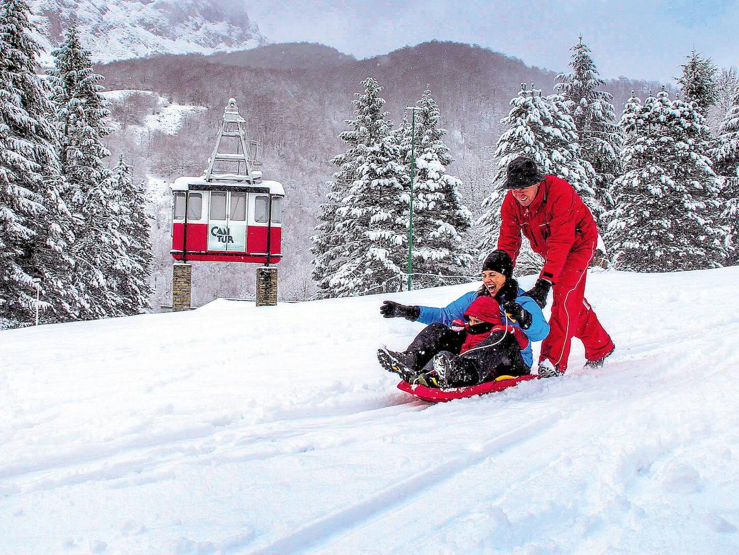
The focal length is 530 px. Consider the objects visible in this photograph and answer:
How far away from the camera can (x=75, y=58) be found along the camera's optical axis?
21701 millimetres

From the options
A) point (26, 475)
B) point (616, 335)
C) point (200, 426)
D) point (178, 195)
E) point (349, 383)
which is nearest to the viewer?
point (26, 475)

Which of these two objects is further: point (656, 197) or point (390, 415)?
point (656, 197)

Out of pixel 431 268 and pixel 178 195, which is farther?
pixel 431 268

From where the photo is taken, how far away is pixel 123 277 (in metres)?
25.7

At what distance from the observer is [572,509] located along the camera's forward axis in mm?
2197

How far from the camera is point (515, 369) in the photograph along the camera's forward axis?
4286 mm

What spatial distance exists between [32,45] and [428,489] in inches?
774

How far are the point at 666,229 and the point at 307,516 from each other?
25146mm

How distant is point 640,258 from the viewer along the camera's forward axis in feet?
78.2

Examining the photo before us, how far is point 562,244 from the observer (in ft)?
15.6

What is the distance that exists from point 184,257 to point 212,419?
13742 millimetres

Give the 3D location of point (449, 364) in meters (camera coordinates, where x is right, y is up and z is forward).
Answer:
(0.58, -0.63, 3.91)

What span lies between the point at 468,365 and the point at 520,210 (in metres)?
1.91

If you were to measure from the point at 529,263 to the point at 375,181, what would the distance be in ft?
23.9

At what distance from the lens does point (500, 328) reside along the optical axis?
4319mm

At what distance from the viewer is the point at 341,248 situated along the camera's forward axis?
2415 centimetres

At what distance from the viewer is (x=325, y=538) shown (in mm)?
2060

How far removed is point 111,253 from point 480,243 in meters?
17.3

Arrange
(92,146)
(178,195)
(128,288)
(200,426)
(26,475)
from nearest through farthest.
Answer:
(26,475) → (200,426) → (178,195) → (92,146) → (128,288)

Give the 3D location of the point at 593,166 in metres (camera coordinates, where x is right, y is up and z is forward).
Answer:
(11.11, 5.50, 26.69)

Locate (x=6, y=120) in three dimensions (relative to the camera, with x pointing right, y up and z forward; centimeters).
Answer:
(-1072, 463, 1552)
